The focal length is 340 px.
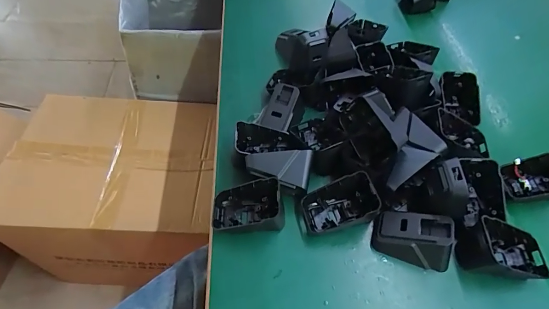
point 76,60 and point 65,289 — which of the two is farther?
point 76,60

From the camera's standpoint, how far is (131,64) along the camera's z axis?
83.4 centimetres

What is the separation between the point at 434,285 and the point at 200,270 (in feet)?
0.857

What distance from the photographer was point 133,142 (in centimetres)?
79.3

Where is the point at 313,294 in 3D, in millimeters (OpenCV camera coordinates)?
(33, 120, 291)

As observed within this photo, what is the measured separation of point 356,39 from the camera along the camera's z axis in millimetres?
432

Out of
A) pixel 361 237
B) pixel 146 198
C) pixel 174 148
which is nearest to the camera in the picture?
pixel 361 237

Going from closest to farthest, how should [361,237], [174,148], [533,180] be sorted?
[361,237], [533,180], [174,148]

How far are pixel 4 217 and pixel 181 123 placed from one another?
0.396 meters

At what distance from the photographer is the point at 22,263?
3.036 ft

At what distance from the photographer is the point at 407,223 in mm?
303

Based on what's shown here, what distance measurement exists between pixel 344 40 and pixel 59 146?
2.288 ft

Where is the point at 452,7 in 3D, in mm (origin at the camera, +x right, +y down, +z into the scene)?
(553, -457, 1049)

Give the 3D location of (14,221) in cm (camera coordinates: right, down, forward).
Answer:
(-50.9, 13.1, 66.2)

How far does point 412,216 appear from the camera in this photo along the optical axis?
306 mm

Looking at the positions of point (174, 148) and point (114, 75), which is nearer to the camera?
point (174, 148)

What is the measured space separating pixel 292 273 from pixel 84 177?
2.012ft

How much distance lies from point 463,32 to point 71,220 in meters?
1.209

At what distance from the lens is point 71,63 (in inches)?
62.65

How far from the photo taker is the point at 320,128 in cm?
38.3

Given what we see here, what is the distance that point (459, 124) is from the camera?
0.379m

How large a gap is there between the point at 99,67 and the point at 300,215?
1.542m

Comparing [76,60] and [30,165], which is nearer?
[30,165]
